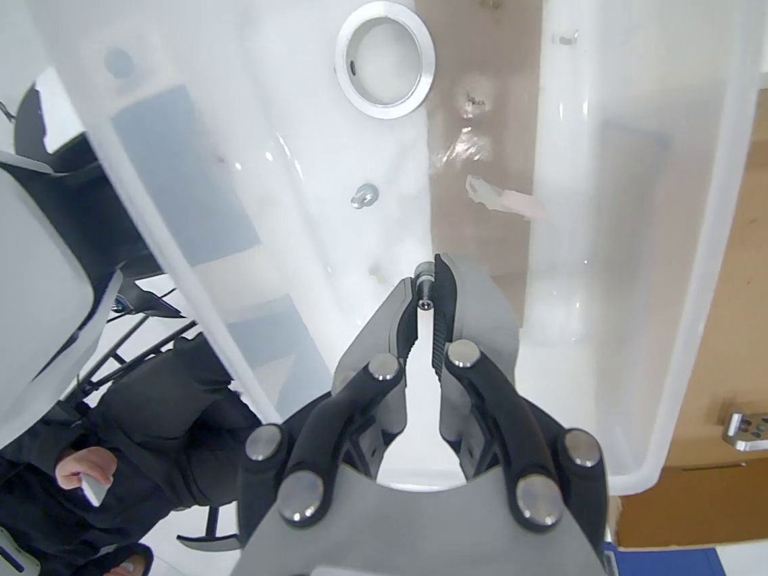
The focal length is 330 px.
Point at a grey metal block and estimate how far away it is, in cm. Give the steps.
Position in the image: (754, 432)
Edges: (755, 413), (755, 452)
Size in the image = 452 - 413 = 39 px
Real size ≈ 3.0 cm
Depth = focal length · real size / size in the image = 330 · 3.0 / 39 = 25.4 cm
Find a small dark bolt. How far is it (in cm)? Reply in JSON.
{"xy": [425, 288], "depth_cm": 12.5}
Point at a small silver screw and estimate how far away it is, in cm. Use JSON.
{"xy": [364, 196], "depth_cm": 19.6}
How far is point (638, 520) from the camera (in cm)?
25.7
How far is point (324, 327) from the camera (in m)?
0.262
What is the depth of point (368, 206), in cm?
20.5
